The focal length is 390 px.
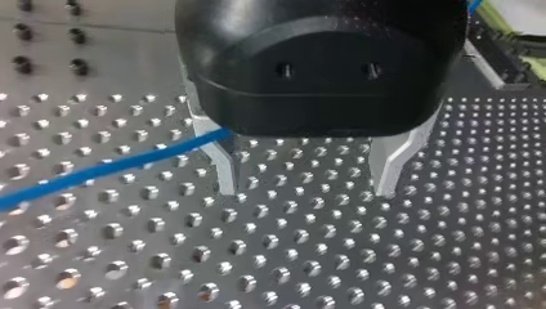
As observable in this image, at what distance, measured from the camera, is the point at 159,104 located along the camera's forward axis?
25.2 cm

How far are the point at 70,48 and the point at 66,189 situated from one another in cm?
10.8

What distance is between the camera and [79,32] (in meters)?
0.26

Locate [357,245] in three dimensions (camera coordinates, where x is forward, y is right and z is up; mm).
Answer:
(240, 49, -48)

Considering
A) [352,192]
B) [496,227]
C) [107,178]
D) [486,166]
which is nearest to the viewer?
[107,178]

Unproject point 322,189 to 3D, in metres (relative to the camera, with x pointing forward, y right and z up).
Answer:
(0.256, 0.030, -0.015)

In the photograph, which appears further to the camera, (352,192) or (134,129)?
(352,192)

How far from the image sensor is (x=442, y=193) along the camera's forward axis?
29.4cm

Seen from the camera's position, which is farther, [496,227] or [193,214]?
[496,227]

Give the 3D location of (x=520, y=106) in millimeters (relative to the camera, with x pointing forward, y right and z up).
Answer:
(421, 261, 65)

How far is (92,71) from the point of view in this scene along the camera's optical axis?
25.0cm

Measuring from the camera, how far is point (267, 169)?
25.1cm

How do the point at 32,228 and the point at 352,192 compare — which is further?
the point at 352,192

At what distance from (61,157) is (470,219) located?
27.2cm

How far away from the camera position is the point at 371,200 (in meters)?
0.27

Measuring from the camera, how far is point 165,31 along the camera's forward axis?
0.971 feet

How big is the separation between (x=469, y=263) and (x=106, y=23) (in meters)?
0.30

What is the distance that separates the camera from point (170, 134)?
24.1 centimetres

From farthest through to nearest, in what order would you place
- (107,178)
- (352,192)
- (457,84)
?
(457,84)
(352,192)
(107,178)

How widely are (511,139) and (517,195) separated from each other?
0.243 feet

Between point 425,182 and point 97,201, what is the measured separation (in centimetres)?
22.5

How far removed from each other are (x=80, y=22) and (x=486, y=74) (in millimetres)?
405

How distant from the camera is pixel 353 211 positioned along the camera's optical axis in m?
0.26
